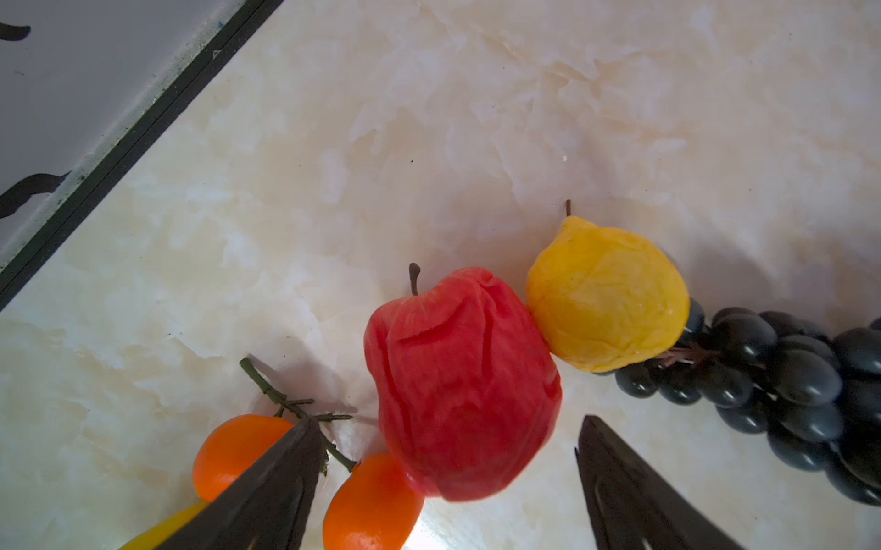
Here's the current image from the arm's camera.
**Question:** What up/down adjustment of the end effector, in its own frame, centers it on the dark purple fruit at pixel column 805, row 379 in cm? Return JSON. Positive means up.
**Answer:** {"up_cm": 0.6}

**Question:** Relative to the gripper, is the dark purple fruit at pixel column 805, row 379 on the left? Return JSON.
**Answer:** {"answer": false}

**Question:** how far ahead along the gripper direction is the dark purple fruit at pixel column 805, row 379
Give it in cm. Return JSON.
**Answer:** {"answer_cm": 1.5}

